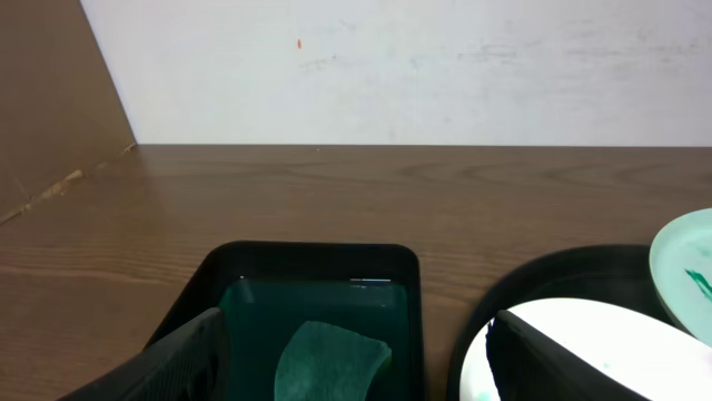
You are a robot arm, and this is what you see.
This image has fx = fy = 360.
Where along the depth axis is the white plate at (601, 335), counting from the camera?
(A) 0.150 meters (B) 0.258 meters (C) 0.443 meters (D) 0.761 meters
B
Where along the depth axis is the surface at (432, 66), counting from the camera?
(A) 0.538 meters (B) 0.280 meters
A
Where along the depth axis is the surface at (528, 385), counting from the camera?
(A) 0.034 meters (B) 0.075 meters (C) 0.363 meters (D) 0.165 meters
B
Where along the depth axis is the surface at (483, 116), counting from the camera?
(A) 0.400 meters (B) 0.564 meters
B
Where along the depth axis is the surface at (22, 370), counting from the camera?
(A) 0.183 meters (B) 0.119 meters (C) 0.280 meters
C
